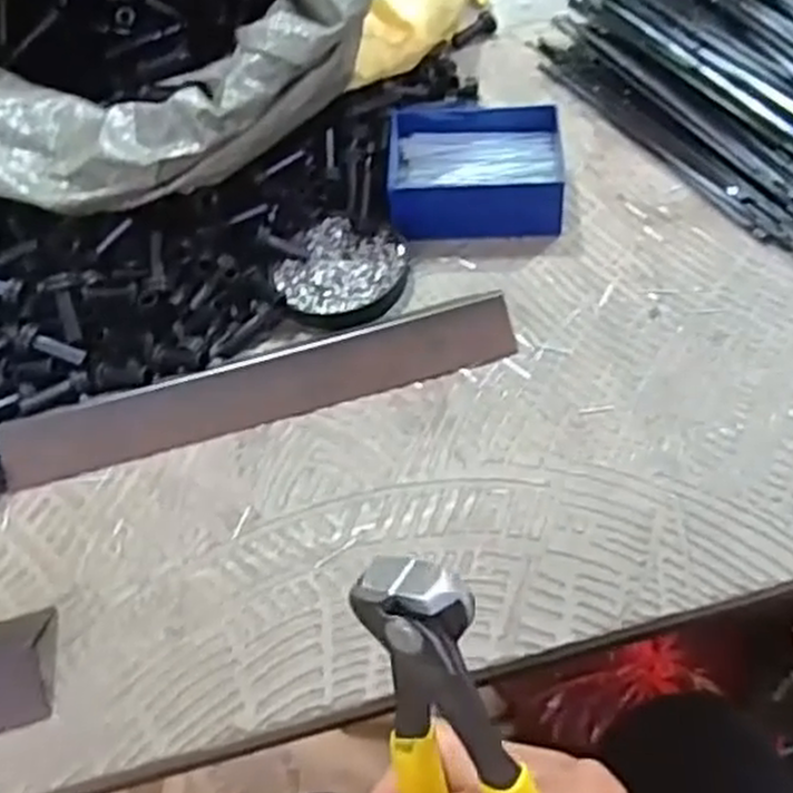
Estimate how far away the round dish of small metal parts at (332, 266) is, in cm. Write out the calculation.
Opposite edges: (270, 273), (409, 273)
Real size ~ 8.5 cm
Size in pixels = 409 - 270 = 139 px
Focal length ~ 870 px
Distance from the camera = focal length * real size / size in pixels = 870 * 8.5 / 139 = 53.2 cm
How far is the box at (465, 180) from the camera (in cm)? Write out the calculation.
Opposite edges: (387, 173), (564, 173)
Real size ~ 11.4 cm
Size in pixels = 564 - 387 = 177 px
Distance from the camera = focal length * real size / size in pixels = 870 * 11.4 / 177 = 56.0 cm
